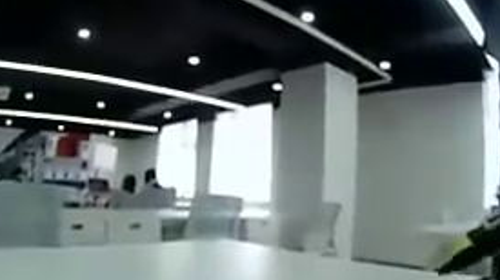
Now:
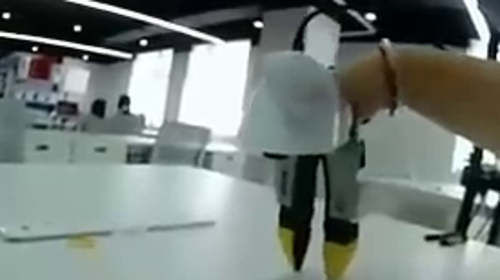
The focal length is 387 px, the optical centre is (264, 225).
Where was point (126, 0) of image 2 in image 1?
[146, 75]
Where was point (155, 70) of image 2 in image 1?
[181, 141]
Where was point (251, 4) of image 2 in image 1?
[268, 68]
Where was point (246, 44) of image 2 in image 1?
[268, 108]
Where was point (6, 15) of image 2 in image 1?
[29, 95]
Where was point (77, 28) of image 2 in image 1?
[100, 104]
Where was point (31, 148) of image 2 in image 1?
[67, 229]
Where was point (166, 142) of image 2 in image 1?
[199, 214]
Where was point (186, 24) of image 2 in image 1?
[207, 93]
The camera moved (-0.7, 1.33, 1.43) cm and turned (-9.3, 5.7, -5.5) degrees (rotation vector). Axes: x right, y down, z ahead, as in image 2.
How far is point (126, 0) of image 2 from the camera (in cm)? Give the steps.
In image 1: (146, 75)
Lens distortion: too large to triangulate
Depth ≈ 447.7 cm
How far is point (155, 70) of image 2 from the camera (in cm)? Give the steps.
In image 1: (181, 141)
Lens distortion: too large to triangulate
Depth ≈ 567.3 cm
